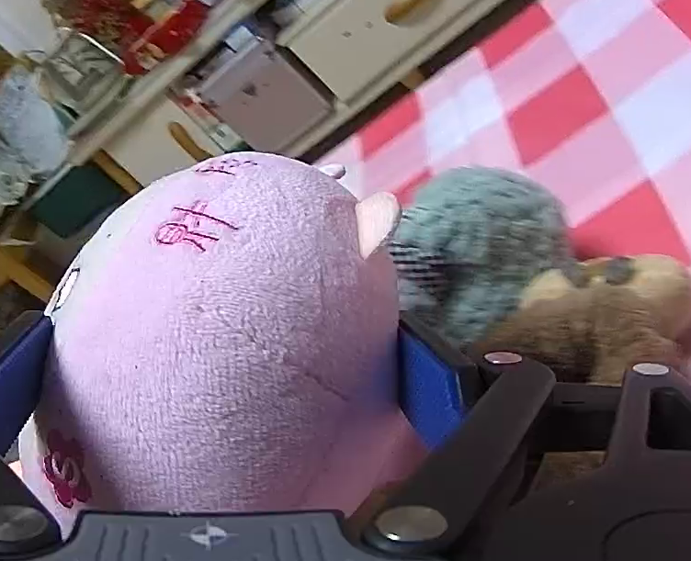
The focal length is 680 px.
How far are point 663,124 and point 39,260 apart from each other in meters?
1.58

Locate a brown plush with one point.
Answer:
(604, 313)

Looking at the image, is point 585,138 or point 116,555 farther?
point 585,138

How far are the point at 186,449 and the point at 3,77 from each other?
1729 mm

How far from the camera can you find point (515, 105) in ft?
1.16

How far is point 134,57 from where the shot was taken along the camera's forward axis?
129.3cm

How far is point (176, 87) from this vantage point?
4.242 feet

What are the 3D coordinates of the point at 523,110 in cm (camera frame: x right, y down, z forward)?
(9.6, -8.5, 34.5)

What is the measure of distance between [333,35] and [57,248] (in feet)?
3.04

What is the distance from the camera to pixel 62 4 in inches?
54.68

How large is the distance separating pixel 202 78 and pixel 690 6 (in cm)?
112.8

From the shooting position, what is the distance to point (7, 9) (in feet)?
4.65

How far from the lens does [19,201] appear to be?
154.3 centimetres

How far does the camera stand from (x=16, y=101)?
4.977ft

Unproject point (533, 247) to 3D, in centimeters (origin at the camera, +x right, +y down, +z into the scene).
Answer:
(6.3, -0.9, 22.5)

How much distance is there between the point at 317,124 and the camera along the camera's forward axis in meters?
1.32

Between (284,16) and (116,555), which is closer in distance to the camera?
(116,555)
